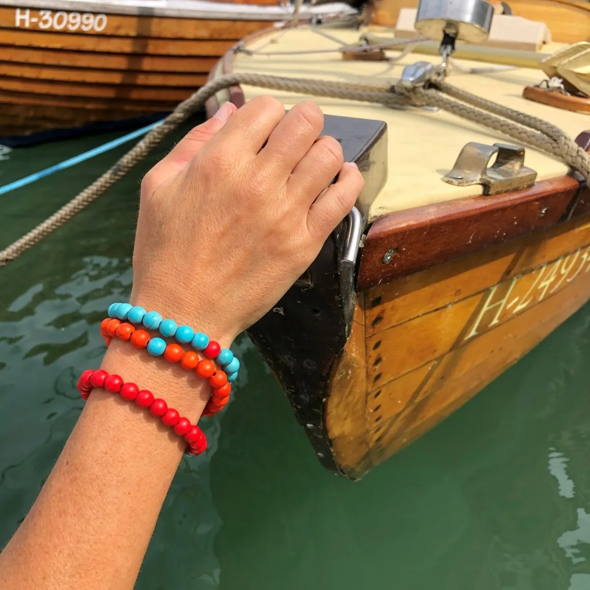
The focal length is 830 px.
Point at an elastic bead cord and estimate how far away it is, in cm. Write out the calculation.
Location: (145, 403)
Opposite edges: (84, 371), (206, 440)
Size in pixels = √((206 - 84)² + (440 - 371)²) = 140 px
True size ≈ 6.3 cm
Distance = focal length · true size / size in pixels = 830 · 6.3 / 140 = 37.4 cm
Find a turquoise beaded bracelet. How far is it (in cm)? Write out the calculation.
Location: (176, 334)
Opposite edges: (110, 304), (239, 366)
Size in pixels = √((239 - 110)² + (366 - 304)²) = 143 px
True size ≈ 6.4 cm
Distance = focal length · true size / size in pixels = 830 · 6.4 / 143 = 37.1 cm
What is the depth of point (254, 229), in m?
0.383
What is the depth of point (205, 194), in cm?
38.0
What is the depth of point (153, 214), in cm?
39.2
